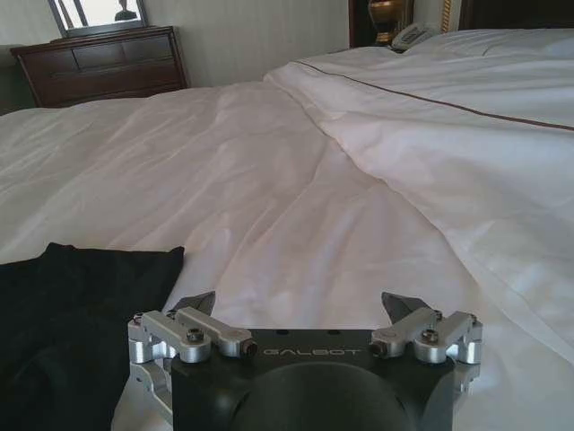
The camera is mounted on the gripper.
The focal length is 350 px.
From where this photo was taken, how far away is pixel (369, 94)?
69.7 cm, roughly.
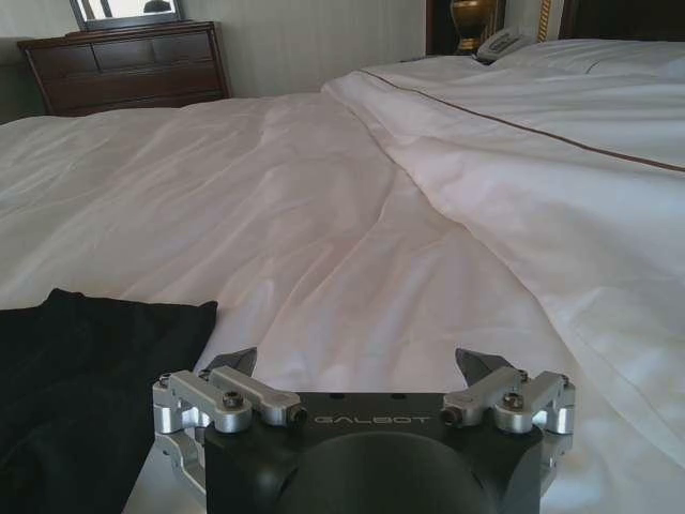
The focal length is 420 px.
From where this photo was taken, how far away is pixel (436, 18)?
310.1 cm, roughly.
